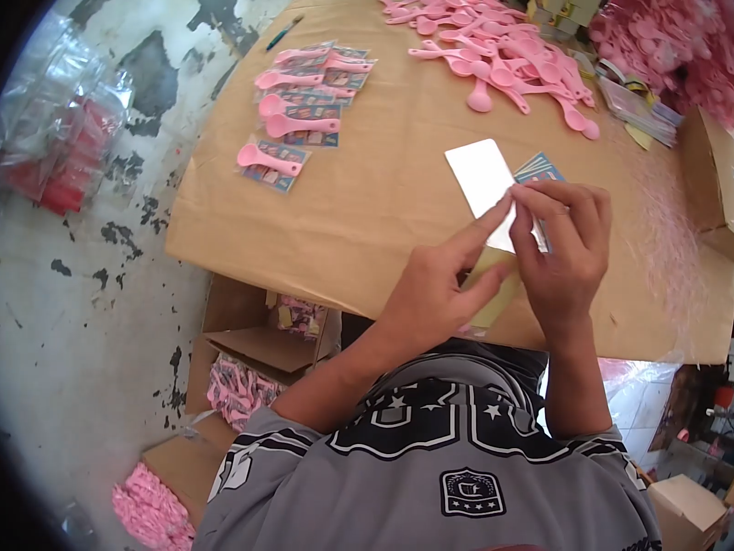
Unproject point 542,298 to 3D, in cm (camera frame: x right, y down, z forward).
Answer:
(14.6, 2.1, 20.3)

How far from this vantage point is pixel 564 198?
0.17 m

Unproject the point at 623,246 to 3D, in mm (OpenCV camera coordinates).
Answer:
(349, -37, 266)

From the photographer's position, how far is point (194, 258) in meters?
0.39

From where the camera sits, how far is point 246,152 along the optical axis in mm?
365

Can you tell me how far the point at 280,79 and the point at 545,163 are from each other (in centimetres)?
42.1

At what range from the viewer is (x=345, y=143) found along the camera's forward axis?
0.35m

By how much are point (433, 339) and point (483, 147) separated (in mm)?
256

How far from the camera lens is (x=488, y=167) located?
314 millimetres

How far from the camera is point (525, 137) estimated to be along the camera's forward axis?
309 mm

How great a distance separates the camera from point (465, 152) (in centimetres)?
32.0

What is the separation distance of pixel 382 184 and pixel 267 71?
1.045 feet

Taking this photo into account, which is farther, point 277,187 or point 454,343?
point 454,343

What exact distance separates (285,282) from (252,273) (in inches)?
2.23

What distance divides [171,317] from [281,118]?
110.1 centimetres

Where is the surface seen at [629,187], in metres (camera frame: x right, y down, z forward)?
(0.387, -0.132, 0.266)

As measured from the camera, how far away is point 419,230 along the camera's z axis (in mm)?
329

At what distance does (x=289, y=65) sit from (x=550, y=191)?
451 millimetres

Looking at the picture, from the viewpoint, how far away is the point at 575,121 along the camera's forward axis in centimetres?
28.5
